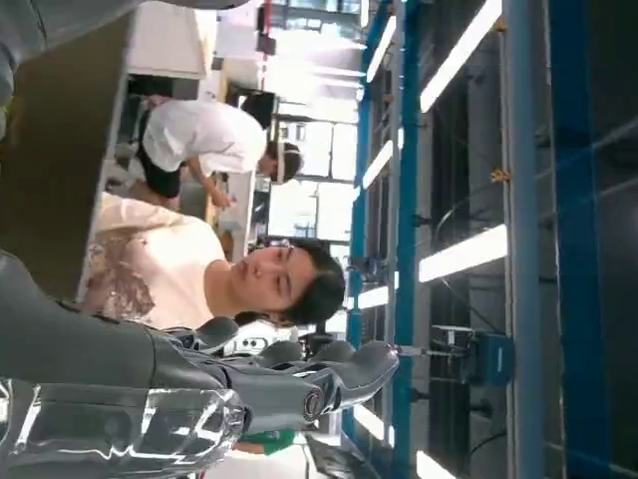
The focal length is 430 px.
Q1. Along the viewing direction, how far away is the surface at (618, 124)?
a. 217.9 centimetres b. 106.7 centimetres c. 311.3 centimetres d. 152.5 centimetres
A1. a

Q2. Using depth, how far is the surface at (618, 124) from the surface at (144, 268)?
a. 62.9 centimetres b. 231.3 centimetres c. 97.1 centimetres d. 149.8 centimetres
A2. b

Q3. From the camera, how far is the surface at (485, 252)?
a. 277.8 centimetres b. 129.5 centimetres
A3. a

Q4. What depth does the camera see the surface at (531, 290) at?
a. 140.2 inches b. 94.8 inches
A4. b

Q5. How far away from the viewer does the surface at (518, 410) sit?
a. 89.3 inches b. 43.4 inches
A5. a

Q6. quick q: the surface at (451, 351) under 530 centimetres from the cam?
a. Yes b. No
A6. a

